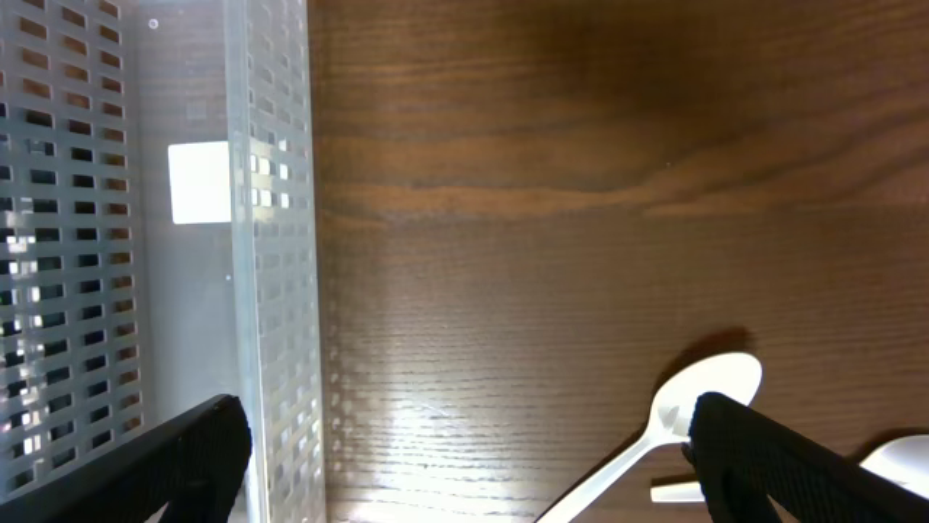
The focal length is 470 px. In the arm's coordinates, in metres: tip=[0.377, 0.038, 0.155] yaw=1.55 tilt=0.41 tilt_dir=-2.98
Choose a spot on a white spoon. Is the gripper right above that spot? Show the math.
White spoon: at (727, 372)
Going straight down, the gripper lands at: (484, 314)
Offset right in the image: about 0.126 m
Offset up in the image: about -0.026 m
Image right, in the arm's axes = (cos(yaw), sin(yaw)) = (cos(1.55), sin(1.55)) = (0.021, 1.000)
Image up, in the arm's axes = (-sin(yaw), cos(yaw)) = (-1.000, 0.021)
Move = offset right * image right + offset up * image up = 0.126 * (0.021, 1.000) + (-0.026) * (-1.000, 0.021) = (0.029, 0.125) m
Target = tip + move = (0.377, 0.038) + (0.029, 0.125) = (0.406, 0.163) m
Length of the move = sqrt(0.029^2 + 0.125^2) = 0.128 m
Lined up (within 0.02 m)? 0.128 >= 0.02, so no
